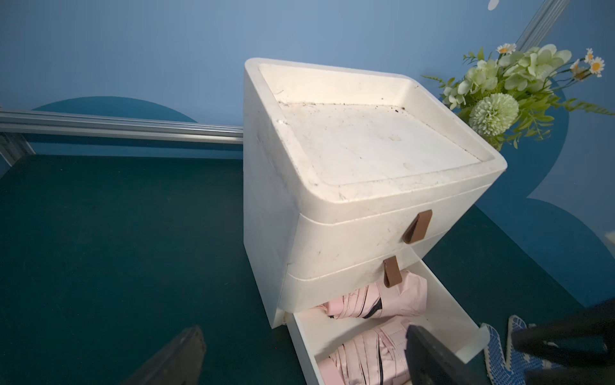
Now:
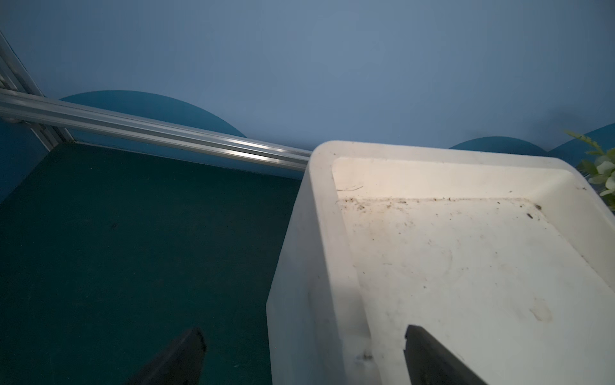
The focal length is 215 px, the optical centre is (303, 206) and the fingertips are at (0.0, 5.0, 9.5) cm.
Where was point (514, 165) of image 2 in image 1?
[374, 75]
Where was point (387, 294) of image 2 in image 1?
[303, 130]
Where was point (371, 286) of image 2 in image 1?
[294, 128]
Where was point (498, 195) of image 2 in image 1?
[376, 102]
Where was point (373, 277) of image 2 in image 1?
[294, 125]
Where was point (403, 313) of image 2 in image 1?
[312, 135]
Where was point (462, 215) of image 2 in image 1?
[352, 109]
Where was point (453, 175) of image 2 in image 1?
[338, 82]
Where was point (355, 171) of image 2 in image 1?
[275, 76]
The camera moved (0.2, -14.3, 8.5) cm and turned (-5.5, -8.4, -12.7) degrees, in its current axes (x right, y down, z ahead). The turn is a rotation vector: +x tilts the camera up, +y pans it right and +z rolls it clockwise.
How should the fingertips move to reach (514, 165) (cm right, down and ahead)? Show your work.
Match in image 1: (374, 75)
Lens distortion: small, but non-square pixels can throw off triangulation
Depth by eye ≈ 17.8 cm
Right of the camera = (x − centre x) × depth / focal length = (514 − 303) × 17.8 / 215 = 17.5 cm
Down from the camera = (y − centre y) × depth / focal length = (165 − 206) × 17.8 / 215 = -3.4 cm
From the fingertips = (right, down, depth) − fingertips = (17.5, -3.4, 17.8) − (0.0, 5.0, 9.5) = (17.5, -8.4, 8.3) cm
Between the fingers? no
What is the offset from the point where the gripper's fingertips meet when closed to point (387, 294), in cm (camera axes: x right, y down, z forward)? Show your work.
Match in image 1: (303, 130)
Lens distortion: small, but non-square pixels can throw off triangulation
Depth by eye ≈ 14.4 cm
Right of the camera ≈ 5.6 cm
Down from the camera ≈ 5.4 cm
From the fingertips = (right, down, depth) − fingertips = (5.6, 5.4, 14.4) − (0.0, 5.0, 9.5) = (5.6, 0.4, 4.9) cm
Between the fingers? no
